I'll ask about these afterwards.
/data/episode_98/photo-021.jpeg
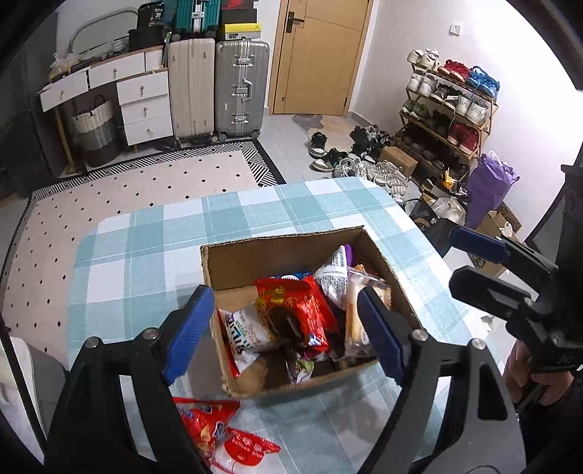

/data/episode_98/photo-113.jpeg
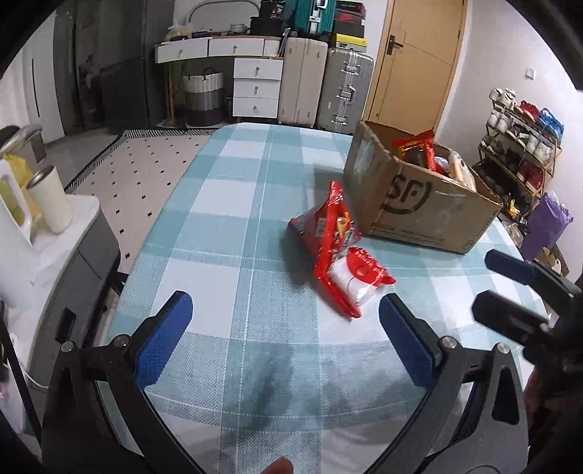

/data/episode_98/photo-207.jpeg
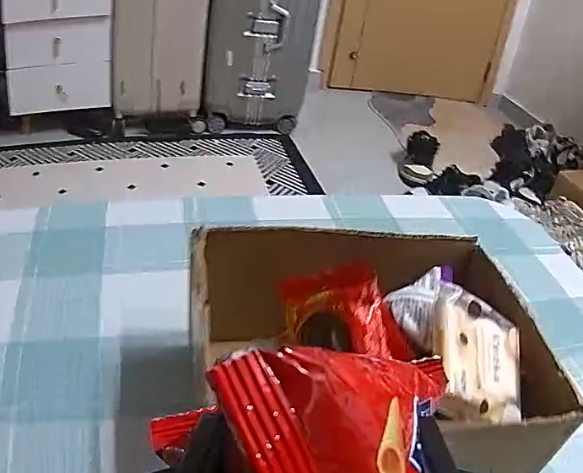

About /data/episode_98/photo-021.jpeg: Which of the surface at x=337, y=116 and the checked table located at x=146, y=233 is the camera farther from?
the surface at x=337, y=116
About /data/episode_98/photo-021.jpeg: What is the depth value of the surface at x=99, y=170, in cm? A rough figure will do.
around 137 centimetres
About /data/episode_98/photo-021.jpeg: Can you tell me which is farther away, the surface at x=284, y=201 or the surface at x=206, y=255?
the surface at x=284, y=201
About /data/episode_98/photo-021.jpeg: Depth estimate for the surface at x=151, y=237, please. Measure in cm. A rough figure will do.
around 39 centimetres
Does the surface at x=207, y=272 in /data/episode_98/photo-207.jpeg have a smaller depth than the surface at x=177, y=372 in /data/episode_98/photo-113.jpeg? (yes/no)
no
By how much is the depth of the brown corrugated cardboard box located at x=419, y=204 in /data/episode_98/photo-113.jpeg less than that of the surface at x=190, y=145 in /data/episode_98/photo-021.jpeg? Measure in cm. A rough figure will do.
142 centimetres
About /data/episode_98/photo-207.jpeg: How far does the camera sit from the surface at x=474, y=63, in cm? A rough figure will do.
around 283 centimetres
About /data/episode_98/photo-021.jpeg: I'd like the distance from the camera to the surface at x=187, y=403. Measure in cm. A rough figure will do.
around 21 centimetres
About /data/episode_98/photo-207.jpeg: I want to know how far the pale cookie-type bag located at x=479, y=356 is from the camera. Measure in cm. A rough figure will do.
around 30 centimetres
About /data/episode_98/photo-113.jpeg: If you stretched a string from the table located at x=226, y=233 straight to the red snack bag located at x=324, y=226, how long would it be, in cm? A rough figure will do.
around 14 centimetres
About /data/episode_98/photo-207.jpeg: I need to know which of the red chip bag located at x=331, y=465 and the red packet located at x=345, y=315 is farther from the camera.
the red packet
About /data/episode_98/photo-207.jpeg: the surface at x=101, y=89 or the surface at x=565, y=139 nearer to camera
the surface at x=101, y=89
